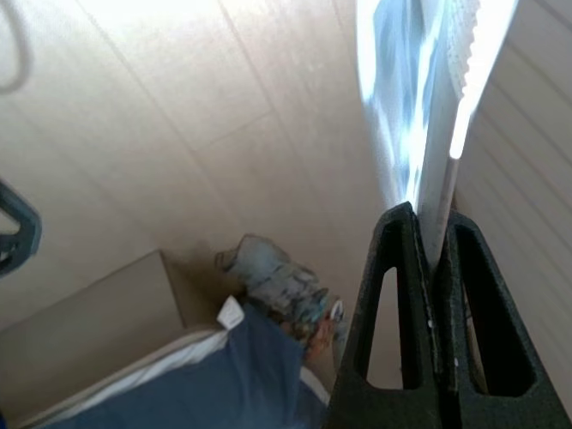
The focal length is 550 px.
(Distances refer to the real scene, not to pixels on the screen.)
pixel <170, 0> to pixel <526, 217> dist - 0.8 m
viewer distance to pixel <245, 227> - 1.5 m
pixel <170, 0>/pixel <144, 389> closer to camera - Pixel <170, 0>
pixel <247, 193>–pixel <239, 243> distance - 0.2 m
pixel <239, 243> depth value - 1.5 m
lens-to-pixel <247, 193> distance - 1.4 m
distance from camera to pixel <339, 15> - 1.1 m
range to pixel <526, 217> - 1.1 m
